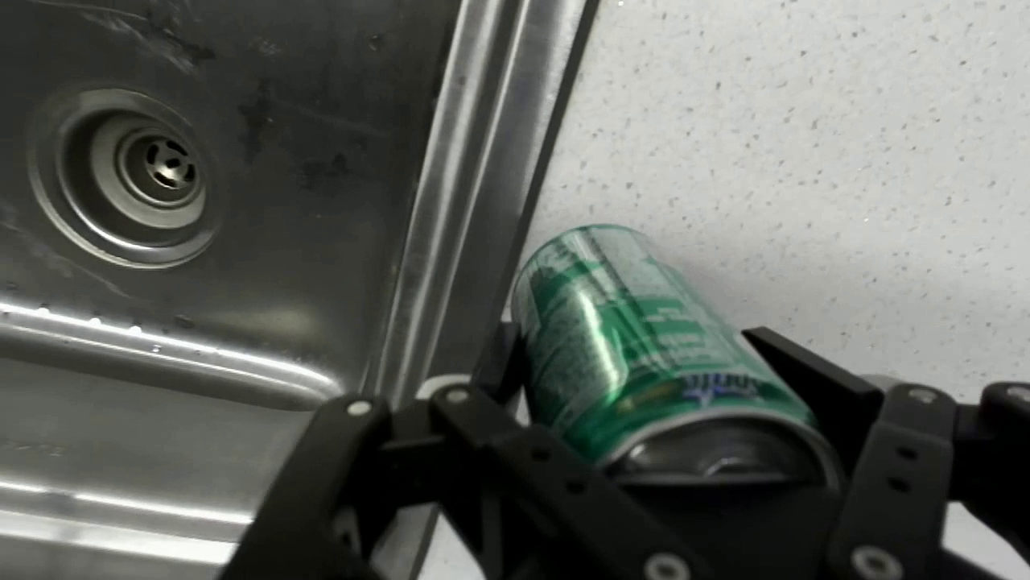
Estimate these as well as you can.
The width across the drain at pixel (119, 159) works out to 11 centimeters.
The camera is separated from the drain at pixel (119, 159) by 40 centimeters.
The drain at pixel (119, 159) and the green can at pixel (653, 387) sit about 42 centimeters from each other.
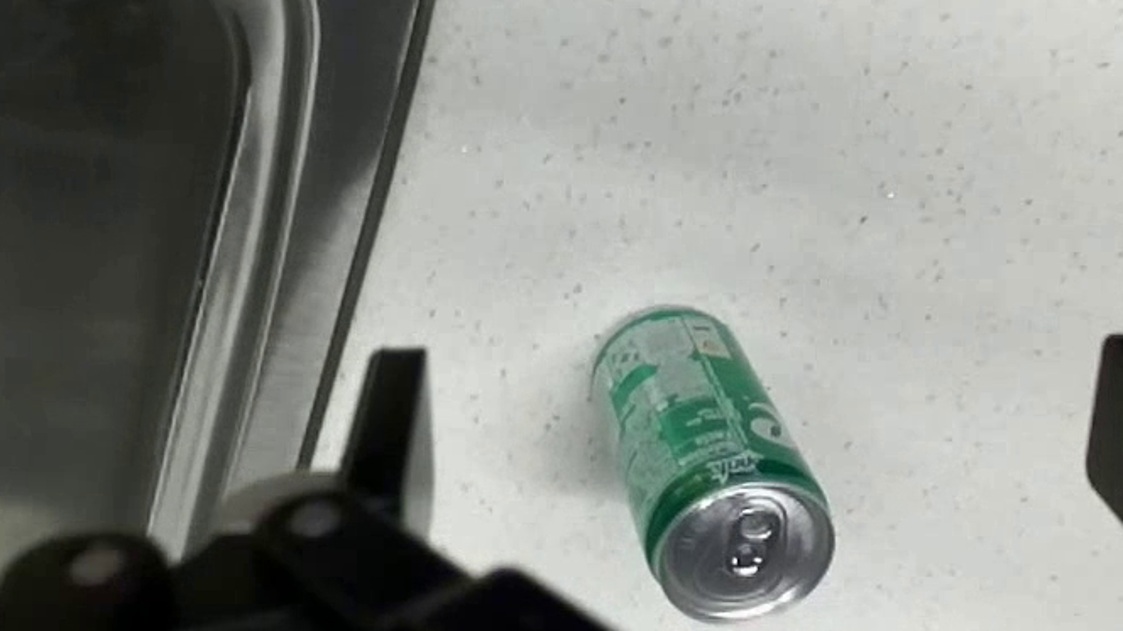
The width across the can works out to 5 centimeters.
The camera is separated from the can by 36 centimeters.
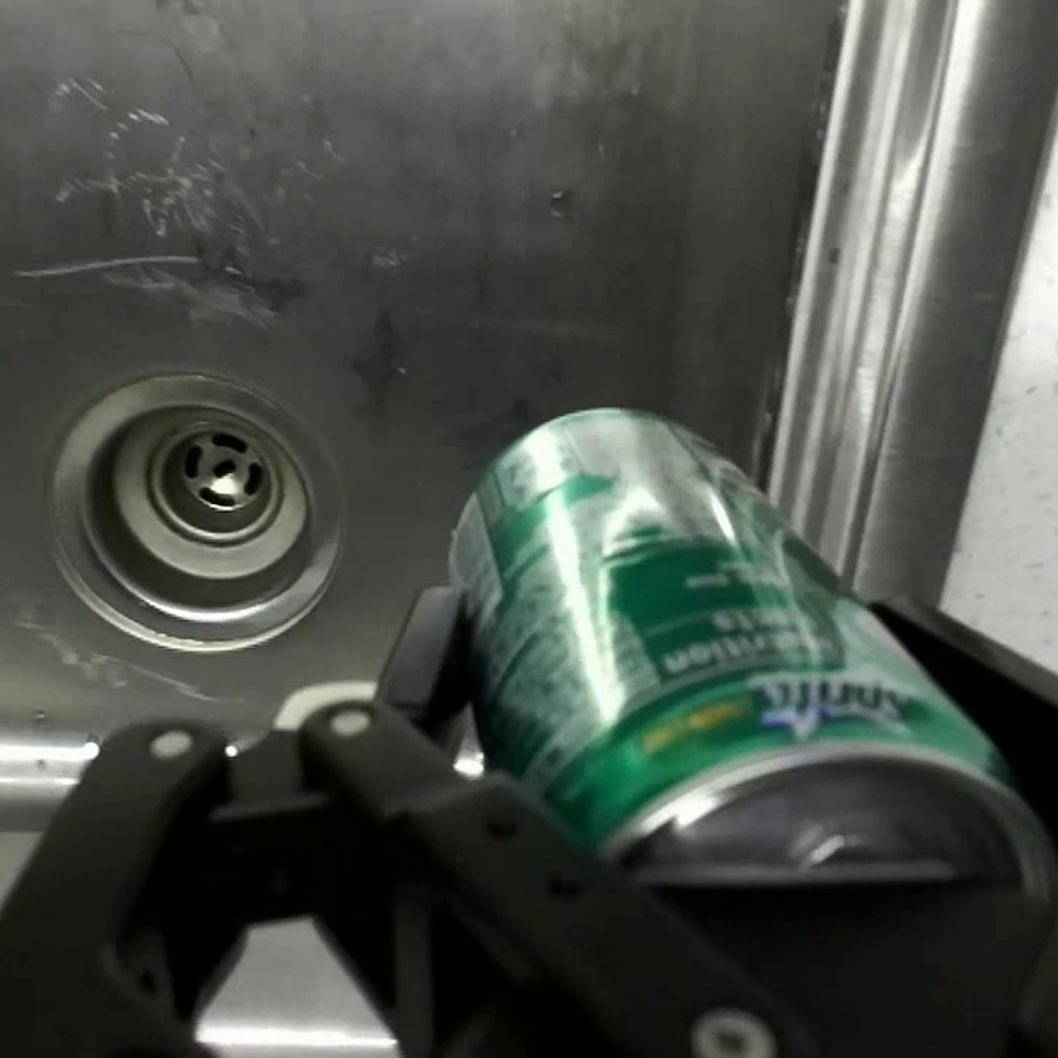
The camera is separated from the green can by 11 centimeters.
